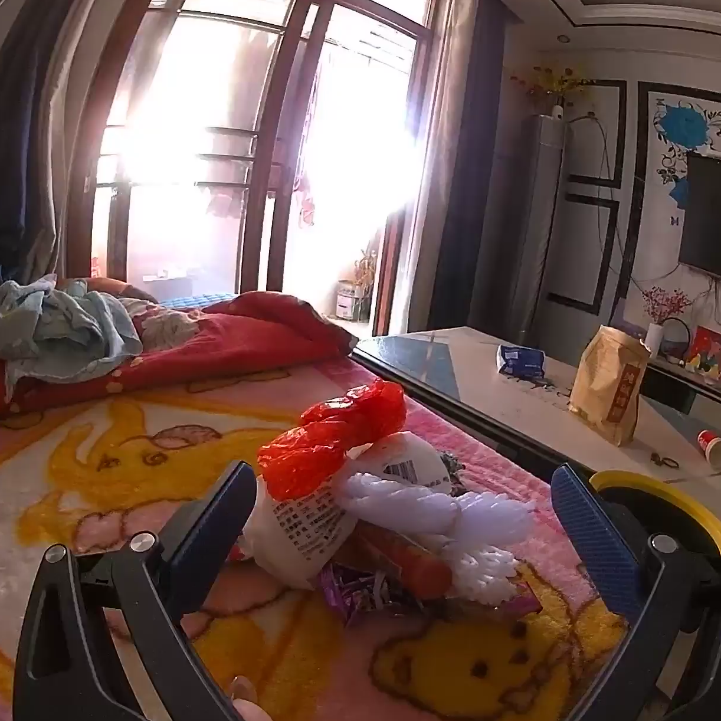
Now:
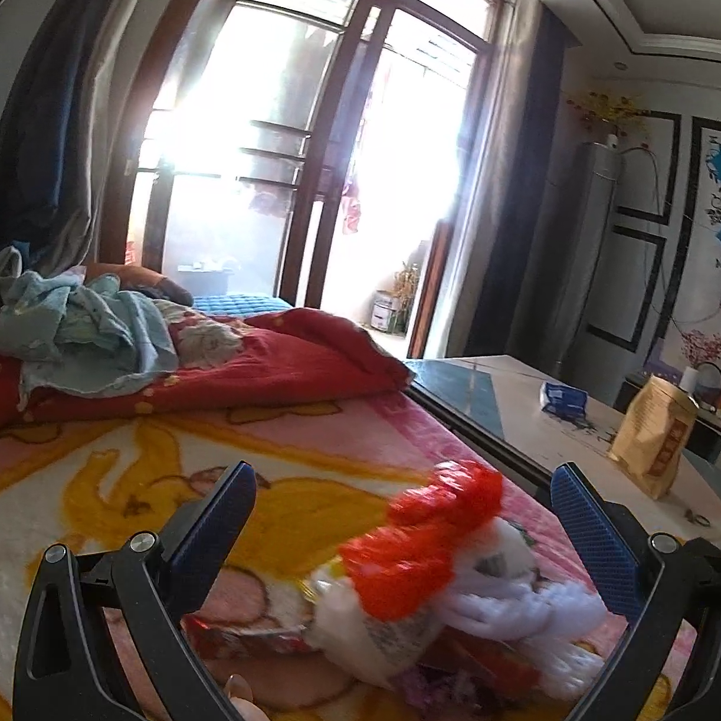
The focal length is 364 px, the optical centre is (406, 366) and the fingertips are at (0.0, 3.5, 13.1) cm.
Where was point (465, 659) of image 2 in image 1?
[380, 560]
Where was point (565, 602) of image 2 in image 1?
[475, 504]
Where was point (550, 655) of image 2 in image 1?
[460, 552]
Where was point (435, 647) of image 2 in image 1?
[351, 550]
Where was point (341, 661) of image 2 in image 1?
[269, 566]
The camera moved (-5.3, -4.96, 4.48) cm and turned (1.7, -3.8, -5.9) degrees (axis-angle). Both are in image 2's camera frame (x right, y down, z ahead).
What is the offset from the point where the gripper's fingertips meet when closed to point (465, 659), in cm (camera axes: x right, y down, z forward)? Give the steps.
Match in image 1: (380, 560)
Lens distortion: too large to triangulate
Estimated depth ≈ 16.4 cm
Right of the camera ≈ 3.6 cm
Down from the camera ≈ 17.7 cm
From the fingertips = (right, down, depth) - fingertips = (3.6, 17.7, 16.4) - (0.0, 3.5, 13.1) = (3.6, 14.2, 3.3) cm
Would the fingertips close on that exact spot? no
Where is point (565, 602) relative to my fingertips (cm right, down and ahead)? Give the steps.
Match in image 1: (475, 504)
Lens distortion: too large to triangulate
Estimated depth ≈ 18.8 cm
Right of the camera ≈ 10.7 cm
Down from the camera ≈ 15.8 cm
From the fingertips = (right, down, depth) - fingertips = (10.7, 15.8, 18.8) - (0.0, 3.5, 13.1) = (10.7, 12.3, 5.7) cm
Would the fingertips close on that exact spot? no
